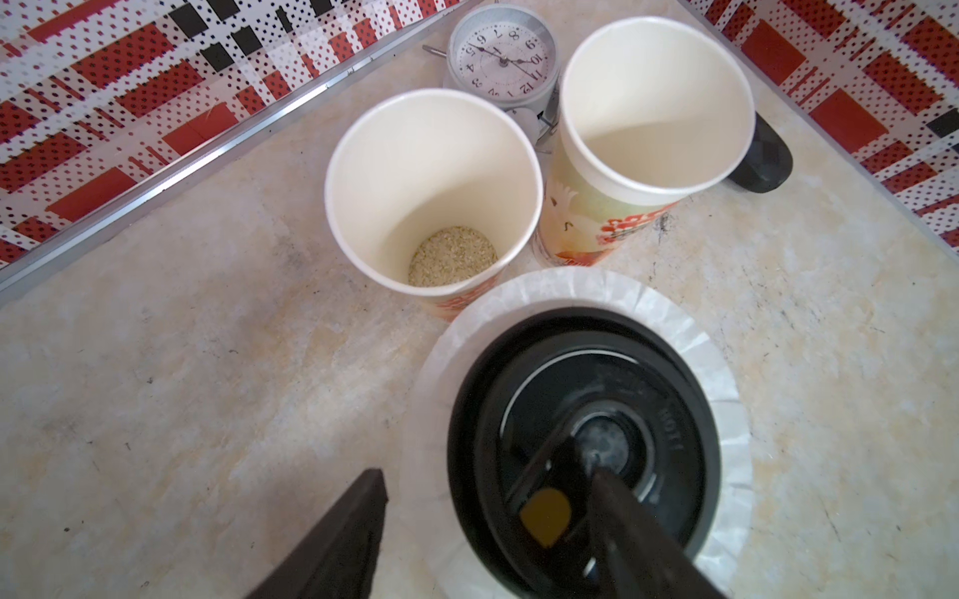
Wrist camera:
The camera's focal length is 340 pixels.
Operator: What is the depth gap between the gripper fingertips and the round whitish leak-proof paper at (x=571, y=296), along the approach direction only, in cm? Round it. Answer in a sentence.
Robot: Depth-wise, along the approach, the round whitish leak-proof paper at (x=571, y=296) lies in front of the fingers by 5 cm.
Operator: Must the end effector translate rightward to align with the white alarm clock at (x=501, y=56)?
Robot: Yes
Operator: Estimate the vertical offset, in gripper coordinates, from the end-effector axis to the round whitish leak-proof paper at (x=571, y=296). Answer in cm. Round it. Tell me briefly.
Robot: Move the gripper 3 cm up.
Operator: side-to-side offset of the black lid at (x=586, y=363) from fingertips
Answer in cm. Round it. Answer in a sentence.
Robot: Compared with the fingertips, the black lid at (x=586, y=363) sits off to the side by 3 cm to the right.
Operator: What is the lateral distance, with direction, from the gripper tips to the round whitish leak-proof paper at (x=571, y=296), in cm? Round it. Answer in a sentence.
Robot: With respect to the gripper tips, the lateral displacement of the round whitish leak-proof paper at (x=571, y=296) is 3 cm to the right.
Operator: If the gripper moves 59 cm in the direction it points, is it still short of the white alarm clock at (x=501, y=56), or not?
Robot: No
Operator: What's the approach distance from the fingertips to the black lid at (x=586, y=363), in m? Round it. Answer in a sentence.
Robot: For the fingertips to be even with the black lid at (x=586, y=363), the arm must advance 0.02 m.
